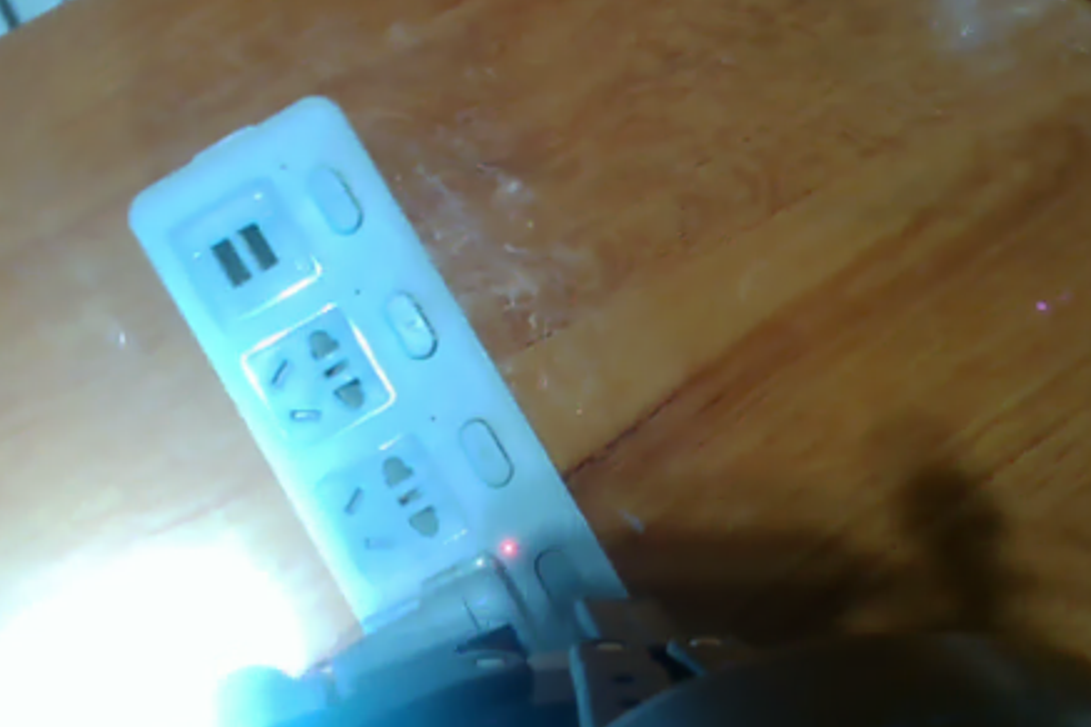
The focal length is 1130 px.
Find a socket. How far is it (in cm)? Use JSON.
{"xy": [315, 373], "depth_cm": 31.9}
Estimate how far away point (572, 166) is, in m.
0.35
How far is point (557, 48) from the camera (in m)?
0.36
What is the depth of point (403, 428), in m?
0.32
